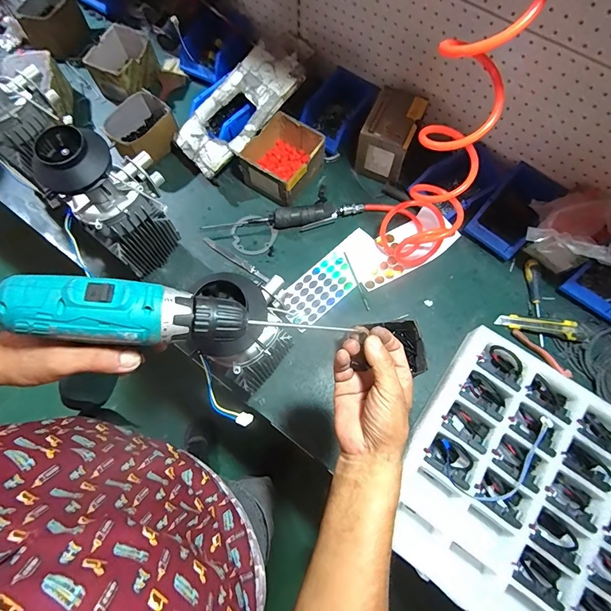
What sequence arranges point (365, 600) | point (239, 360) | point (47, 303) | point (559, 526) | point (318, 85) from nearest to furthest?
point (47, 303), point (365, 600), point (239, 360), point (559, 526), point (318, 85)

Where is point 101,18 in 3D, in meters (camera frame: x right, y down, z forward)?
(-0.593, -0.833, 1.094)

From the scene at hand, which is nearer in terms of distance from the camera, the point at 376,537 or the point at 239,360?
the point at 376,537

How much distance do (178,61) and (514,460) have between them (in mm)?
1208

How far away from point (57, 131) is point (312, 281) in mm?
509

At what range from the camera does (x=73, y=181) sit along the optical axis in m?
0.537

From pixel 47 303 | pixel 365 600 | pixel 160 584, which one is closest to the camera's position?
pixel 160 584

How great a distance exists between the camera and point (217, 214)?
87.9 centimetres

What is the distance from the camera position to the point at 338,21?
84.2cm

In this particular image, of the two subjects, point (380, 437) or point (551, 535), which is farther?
point (551, 535)

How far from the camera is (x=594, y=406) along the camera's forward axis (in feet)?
2.217

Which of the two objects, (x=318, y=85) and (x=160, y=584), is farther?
(x=318, y=85)

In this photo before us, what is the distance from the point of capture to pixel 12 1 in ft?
3.323

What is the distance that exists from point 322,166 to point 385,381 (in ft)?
2.218

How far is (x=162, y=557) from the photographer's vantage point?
0.241 m

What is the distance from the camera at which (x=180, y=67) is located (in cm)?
98.2

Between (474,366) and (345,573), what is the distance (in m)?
0.479

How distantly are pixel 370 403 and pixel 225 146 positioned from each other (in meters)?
0.694

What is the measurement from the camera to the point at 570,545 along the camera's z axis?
2.084ft

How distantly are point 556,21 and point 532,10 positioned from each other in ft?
1.031

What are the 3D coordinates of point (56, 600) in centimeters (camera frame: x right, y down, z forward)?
(-11.8, 14.0, 18.0)

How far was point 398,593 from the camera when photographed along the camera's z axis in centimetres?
142.6

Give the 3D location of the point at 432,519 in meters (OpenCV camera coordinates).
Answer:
(0.217, 0.364, 0.642)
